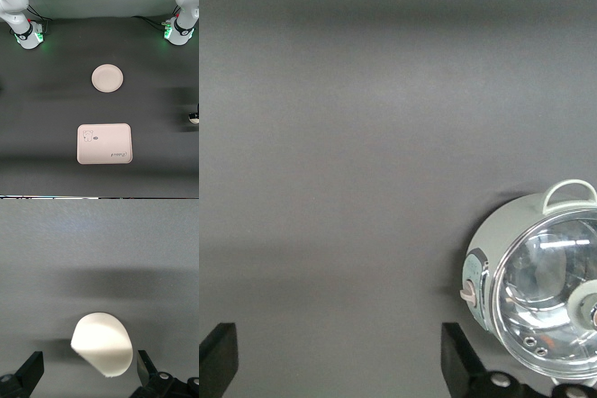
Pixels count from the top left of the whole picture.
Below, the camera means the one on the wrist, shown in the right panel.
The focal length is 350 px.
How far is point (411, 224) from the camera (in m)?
0.578
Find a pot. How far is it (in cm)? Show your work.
Location: (556, 282)
Endpoints: (550, 187), (550, 376)
Size in pixels = 376 − 187 = 189 px
Physical size ≈ 26.3 cm
Depth = focal length × physical size ÷ size in pixels = 350 × 26.3 ÷ 189 = 48.7 cm
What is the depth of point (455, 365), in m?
0.124
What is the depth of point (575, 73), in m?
0.528
